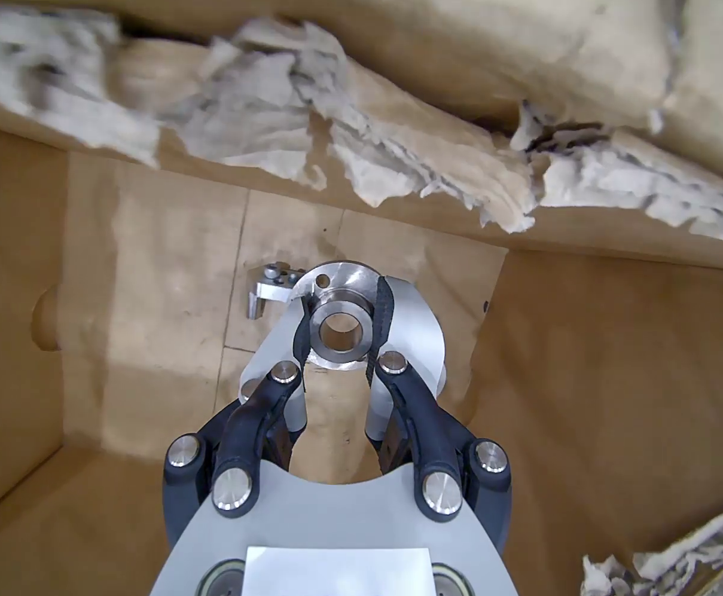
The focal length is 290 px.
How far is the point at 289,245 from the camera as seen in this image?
18.0 cm

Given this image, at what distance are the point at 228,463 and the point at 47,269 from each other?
19.7cm

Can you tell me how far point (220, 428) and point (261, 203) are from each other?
13.6 centimetres

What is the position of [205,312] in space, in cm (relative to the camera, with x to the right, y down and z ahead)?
(-10.5, 1.0, 18.4)

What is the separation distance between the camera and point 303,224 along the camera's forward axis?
0.18 m

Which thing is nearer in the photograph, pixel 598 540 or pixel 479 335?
pixel 598 540

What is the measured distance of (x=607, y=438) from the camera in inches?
4.24

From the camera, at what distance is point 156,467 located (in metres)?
0.20

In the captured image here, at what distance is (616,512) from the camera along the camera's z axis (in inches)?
3.79

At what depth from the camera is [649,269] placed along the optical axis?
0.357 ft

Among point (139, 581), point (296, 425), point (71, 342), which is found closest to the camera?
point (296, 425)

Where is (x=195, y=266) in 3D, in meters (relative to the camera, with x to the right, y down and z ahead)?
(-0.108, -0.020, 0.176)

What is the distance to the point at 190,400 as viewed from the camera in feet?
0.64

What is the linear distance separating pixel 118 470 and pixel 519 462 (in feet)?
0.88

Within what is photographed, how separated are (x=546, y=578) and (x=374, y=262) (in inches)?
7.07

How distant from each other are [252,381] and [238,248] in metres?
0.12

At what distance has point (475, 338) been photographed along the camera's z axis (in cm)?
21.2

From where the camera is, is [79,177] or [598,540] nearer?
[598,540]

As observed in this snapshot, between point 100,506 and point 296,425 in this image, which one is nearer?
point 296,425

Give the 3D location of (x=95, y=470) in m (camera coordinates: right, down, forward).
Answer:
(-0.192, 0.125, 0.186)

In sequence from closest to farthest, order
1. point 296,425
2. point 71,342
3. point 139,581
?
point 296,425 → point 139,581 → point 71,342

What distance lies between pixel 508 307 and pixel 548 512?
112mm

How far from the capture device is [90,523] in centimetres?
15.4
